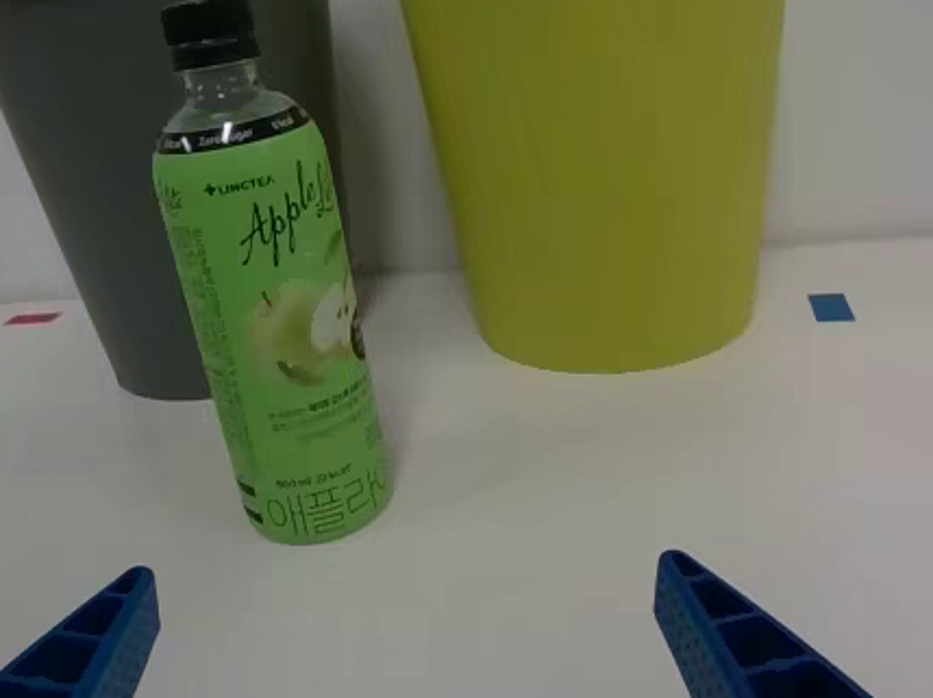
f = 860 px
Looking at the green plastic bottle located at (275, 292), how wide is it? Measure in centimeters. 6.2 cm.
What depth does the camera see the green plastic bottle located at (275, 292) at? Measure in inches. 11.8 in.
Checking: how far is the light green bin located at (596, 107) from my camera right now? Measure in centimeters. 37.8 cm.
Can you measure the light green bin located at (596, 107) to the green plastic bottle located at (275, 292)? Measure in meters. 0.175 m.
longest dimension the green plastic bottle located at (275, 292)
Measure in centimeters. 20.7 cm.
